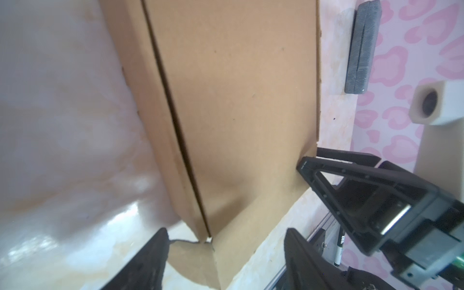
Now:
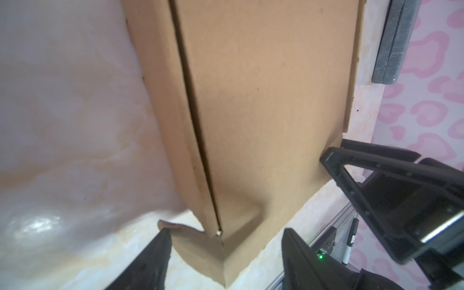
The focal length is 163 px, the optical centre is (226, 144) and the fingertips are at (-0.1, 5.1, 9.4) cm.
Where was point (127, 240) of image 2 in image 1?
[125, 253]
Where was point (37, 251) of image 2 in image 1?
[45, 268]
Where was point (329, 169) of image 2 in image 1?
[304, 176]
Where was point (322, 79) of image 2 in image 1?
[289, 101]
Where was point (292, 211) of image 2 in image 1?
[278, 216]
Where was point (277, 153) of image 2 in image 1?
[254, 166]
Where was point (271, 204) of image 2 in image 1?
[254, 210]
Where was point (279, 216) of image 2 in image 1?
[265, 221]
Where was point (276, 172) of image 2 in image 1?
[255, 182]
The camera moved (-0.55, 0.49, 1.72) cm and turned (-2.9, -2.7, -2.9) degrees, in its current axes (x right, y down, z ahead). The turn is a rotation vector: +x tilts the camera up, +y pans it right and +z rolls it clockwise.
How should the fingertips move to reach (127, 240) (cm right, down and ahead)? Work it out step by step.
Same point in image 1: (125, 253)
Lens distortion: small
With the camera's turn undone = (125, 253) rotated by (2.9, 2.7, 2.9) degrees = (133, 234)
Shift in x = 133 - 127 = 6 px, too small to triangulate
Estimated depth ~ 10.5 cm
Right of the camera ~ -6.3 cm
Down from the camera ~ 5.8 cm
From the fingertips = (right, down, depth) - fingertips = (-6.3, 5.8, 10.5) - (-0.1, 5.1, 9.4) = (-6.2, 0.7, 1.1) cm
Between the fingers? no
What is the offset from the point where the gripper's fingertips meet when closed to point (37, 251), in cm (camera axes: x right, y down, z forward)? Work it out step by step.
Same point in image 1: (45, 268)
Lens distortion: small
With the camera's turn undone = (45, 268) rotated by (2.9, 2.7, 2.9) degrees = (62, 242)
Shift in x = 62 - 37 = 25 px
Pixels from centre = 62 - 226 = -164 px
Depth = (focal length * move right - pixels from centre * move ahead) / shift = (163 * (-0.55) - (-164) * 1.72) / 25 = (-89.65 - (-282.08)) / 25 = 192.43 / 25 = 7.7 cm
Right of the camera ~ -9.0 cm
Down from the camera ~ 4.7 cm
From the fingertips = (right, down, depth) - fingertips = (-9.0, 4.7, 7.7) - (-0.1, 5.1, 9.4) = (-8.9, -0.4, -1.7) cm
Between the fingers? no
